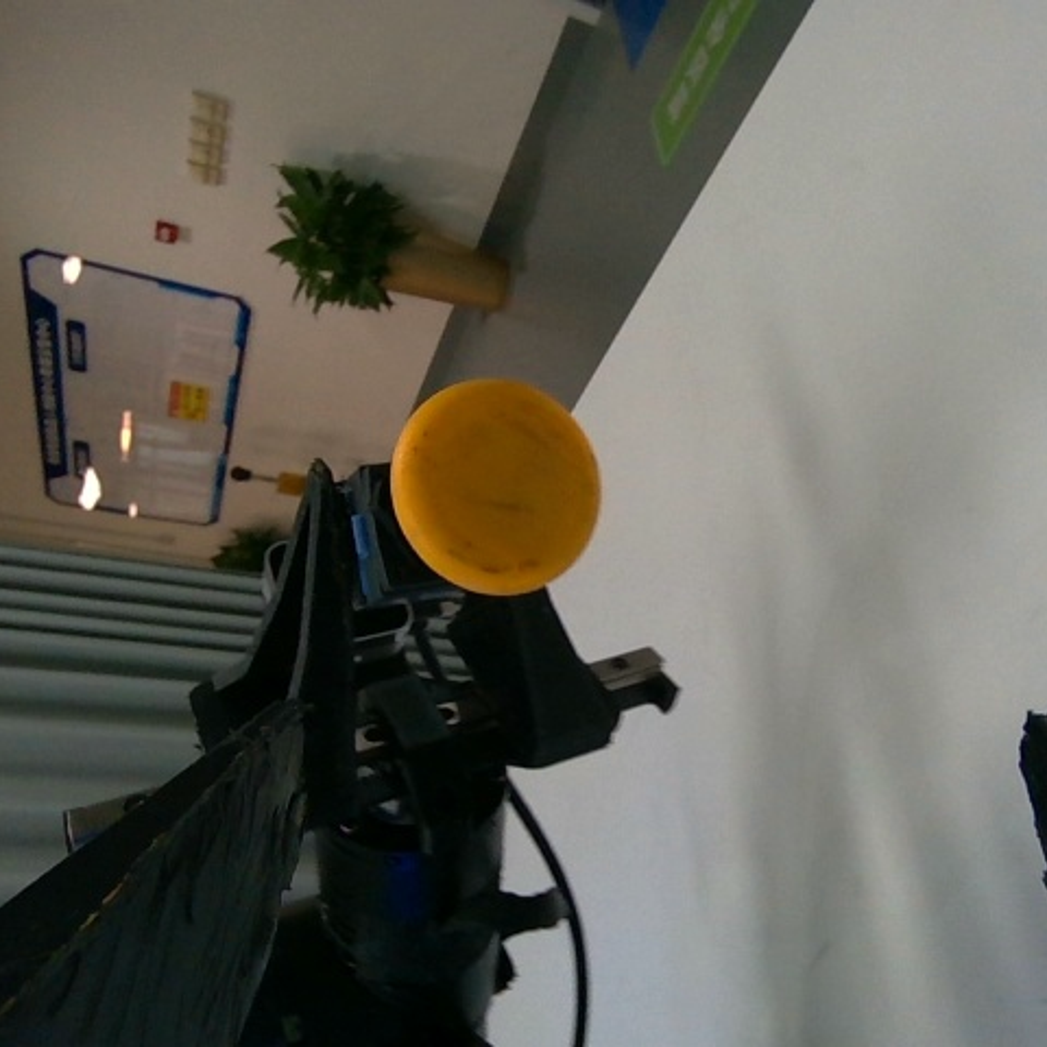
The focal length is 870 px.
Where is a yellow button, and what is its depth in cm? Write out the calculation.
Position in the image: (496, 474)
Edge pixels: (495, 380), (495, 594)
Size in the image = 594 - 380 = 214 px
Actual size ≈ 4.2 cm
Depth = focal length × actual size / size in the image = 870 × 4.2 / 214 = 17.1 cm
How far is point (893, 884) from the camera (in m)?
0.34
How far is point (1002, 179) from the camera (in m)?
0.33
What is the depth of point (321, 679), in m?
0.21
